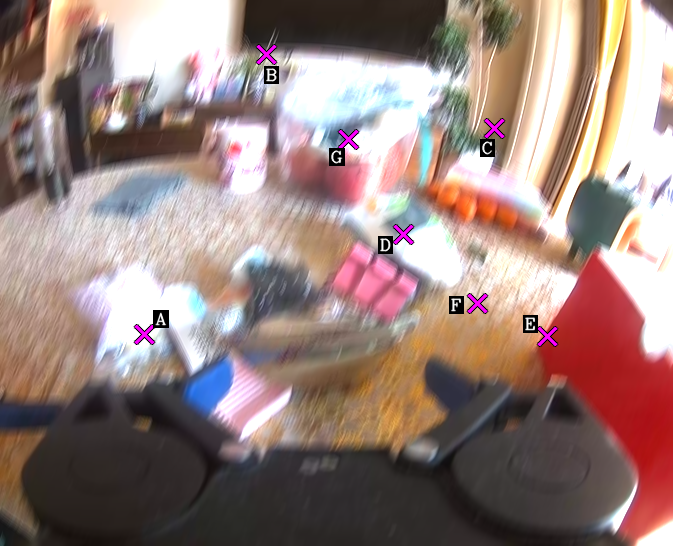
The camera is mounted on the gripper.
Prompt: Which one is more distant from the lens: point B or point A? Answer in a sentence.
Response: Comparing point A and point B, the more distant object is point B.

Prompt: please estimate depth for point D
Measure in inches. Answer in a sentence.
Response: From the lens, point D is about 10.4 inches away.

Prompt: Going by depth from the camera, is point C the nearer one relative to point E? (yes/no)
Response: No.

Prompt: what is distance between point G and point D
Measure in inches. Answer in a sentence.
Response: The 3D distance between point G and point D comes to 7.3 inches.

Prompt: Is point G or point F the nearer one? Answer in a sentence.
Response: Of point G and point F, the one in front from the camera's view is point F.

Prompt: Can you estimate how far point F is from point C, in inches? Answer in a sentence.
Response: As the crow flies, point C to point F is 66.7 inches.

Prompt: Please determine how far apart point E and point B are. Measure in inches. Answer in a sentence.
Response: A string stretched from point E to point B would measure 81.3 inches.

